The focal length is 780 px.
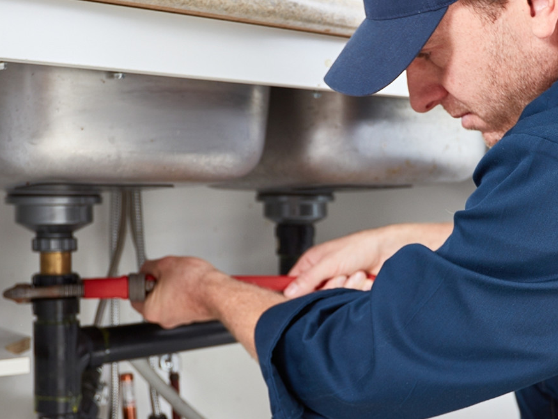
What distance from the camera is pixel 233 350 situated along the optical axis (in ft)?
4.64

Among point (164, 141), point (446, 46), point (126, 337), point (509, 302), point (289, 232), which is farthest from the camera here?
point (289, 232)

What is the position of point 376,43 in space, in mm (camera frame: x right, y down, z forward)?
(76, -130, 617)

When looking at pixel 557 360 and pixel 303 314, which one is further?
pixel 303 314

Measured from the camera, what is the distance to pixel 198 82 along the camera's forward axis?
2.71ft

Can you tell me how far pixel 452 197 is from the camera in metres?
1.47

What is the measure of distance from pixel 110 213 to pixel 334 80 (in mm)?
671

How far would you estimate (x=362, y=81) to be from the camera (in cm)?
64

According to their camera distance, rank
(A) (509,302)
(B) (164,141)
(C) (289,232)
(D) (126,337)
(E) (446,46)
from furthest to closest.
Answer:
(C) (289,232)
(D) (126,337)
(B) (164,141)
(E) (446,46)
(A) (509,302)

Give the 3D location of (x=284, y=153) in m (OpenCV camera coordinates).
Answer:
(0.01, -0.07, 1.01)

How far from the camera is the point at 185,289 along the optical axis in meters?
0.88

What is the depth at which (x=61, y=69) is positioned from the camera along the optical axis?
0.75 metres

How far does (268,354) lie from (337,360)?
0.23 feet

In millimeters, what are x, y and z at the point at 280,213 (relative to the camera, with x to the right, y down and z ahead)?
(2, 7, 1211)

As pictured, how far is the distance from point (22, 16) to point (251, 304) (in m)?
0.32

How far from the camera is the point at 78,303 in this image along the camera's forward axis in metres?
0.93

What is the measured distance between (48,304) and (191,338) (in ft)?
0.67

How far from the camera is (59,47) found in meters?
0.63

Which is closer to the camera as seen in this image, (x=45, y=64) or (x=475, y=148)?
(x=45, y=64)

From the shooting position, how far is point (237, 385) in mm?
1426

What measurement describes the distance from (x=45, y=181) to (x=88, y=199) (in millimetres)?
127

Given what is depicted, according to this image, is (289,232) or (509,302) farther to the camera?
(289,232)

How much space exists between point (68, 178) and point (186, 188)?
1.71 ft
